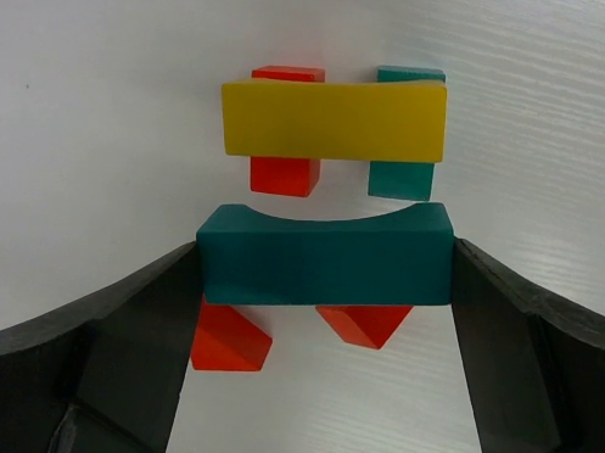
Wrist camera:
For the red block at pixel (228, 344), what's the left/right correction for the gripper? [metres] It's 0.050 metres left.
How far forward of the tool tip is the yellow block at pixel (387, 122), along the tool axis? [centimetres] Roughly 3.8 centimetres.
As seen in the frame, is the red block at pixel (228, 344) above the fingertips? No.
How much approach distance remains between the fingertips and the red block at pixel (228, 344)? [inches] The red block at pixel (228, 344): 0.4 inches.
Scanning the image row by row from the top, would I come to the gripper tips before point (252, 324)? Yes.
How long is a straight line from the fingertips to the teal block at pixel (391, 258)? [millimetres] I estimate 20 millimetres.
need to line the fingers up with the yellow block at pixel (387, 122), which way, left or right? That's right.
